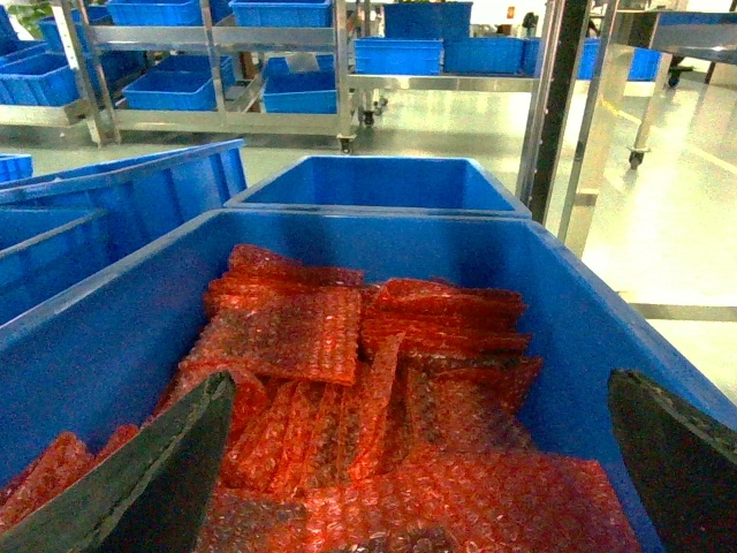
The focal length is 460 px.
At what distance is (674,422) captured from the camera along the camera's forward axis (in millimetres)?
82

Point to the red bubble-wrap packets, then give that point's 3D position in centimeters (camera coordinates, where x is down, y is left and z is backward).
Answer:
(380, 381), at (6.9, -0.4, -33.2)

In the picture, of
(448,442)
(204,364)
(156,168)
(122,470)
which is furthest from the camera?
(156,168)

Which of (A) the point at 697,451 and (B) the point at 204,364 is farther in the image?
(B) the point at 204,364

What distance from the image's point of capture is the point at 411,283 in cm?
41.5

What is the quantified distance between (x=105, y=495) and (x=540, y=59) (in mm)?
786

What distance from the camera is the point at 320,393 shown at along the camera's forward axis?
342mm

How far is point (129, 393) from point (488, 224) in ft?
1.186

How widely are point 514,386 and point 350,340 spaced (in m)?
0.147

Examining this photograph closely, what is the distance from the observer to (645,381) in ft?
0.310

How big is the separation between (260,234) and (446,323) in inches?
8.82

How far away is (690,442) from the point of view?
78mm

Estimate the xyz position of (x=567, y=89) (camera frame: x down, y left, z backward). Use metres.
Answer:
(-0.293, -0.287, -0.685)

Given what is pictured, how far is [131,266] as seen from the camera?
33.2 cm

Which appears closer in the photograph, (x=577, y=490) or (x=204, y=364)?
(x=577, y=490)

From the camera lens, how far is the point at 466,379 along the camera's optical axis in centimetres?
38.8

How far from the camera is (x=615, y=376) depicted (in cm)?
10.1

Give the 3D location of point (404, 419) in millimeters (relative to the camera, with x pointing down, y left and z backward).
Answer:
(96, -21, -330)
